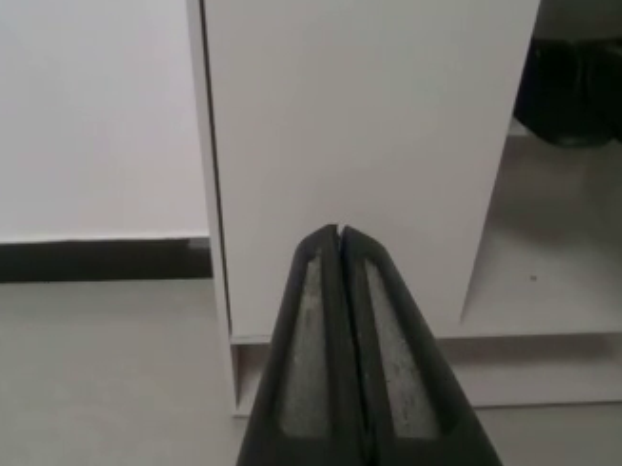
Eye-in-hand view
**Question:** What's the distance between the spot at (442, 31) and the bottom shelf at (541, 276), in millimetres? No need to be exact.
**Answer:** 415 millimetres

**Question:** How far back is the bottom shelf at (541, 276) relative to the spot at (470, 37), as seen by the camera, in millimetres? No need to be exact.
**Answer:** 297 millimetres

**Question:** How far away does the spot at (478, 124) sit from the point where this was shot, in millimetres? No need to be exact.
**Answer:** 550 millimetres

**Question:** Depth check: which is nearer the camera, the spot at (442, 31) or the spot at (605, 364)?
**Answer:** the spot at (442, 31)

**Question:** Find the distance between the spot at (75, 404) and the camera. Answer in millimetres. No need to be exact.
**Answer:** 800 millimetres

**Question:** What's the depth of the spot at (18, 92) in this frame, in millimetres? No need to be exact.
**Answer:** 804 millimetres

